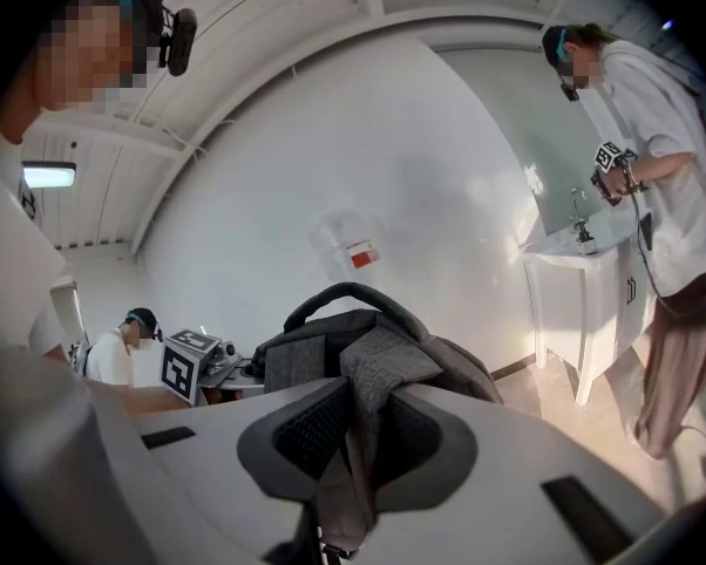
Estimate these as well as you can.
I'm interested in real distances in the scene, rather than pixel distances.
Euclidean distance the spot at pixel column 306, row 257 to the spot at pixel column 415, row 294	67.5 cm.
camera range to the spot at pixel column 260, row 294	117.6 cm.
the spot at pixel column 255, row 179/the spot at pixel column 358, row 138 closer to camera	The spot at pixel column 358, row 138.
the spot at pixel column 306, row 257 distance to camera	105.3 cm.
line length the spot at pixel column 260, row 294 to the spot at pixel column 255, row 179	80.8 cm.
depth to the spot at pixel column 496, row 232	79.3 cm.
